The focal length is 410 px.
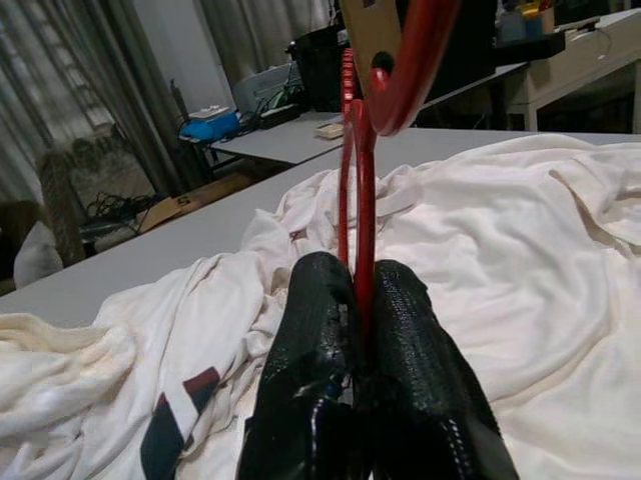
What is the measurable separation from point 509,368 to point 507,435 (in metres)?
0.040

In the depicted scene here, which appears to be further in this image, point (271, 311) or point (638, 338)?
point (271, 311)

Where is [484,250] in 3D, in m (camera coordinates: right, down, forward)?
(0.129, 0.009, 0.317)

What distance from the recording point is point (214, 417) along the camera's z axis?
245mm

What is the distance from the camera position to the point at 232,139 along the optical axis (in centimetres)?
136.0

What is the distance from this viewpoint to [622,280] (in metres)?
0.254

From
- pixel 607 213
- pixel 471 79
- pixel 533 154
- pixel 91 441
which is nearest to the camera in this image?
pixel 91 441

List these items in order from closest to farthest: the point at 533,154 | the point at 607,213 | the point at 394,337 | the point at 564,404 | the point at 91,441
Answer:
the point at 394,337 → the point at 564,404 → the point at 91,441 → the point at 607,213 → the point at 533,154

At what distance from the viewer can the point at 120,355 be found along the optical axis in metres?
0.298

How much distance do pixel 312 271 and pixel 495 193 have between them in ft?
1.000

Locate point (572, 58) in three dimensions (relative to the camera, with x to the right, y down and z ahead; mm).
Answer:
(644, -462, 1026)

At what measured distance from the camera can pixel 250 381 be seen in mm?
266

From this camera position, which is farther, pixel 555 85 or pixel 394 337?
pixel 555 85

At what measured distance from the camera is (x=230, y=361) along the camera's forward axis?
0.883 feet

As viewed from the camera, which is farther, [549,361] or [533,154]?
[533,154]

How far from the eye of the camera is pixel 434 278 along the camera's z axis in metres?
0.316

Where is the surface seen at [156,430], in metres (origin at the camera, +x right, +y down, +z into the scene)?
(-0.095, 0.112, 0.237)

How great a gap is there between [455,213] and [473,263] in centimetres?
6.6

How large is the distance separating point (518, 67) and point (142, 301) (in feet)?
3.239

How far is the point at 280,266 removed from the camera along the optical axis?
0.347 metres

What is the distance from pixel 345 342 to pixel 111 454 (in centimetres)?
23.3

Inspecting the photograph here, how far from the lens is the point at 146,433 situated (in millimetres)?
239

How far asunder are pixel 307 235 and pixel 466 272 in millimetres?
160
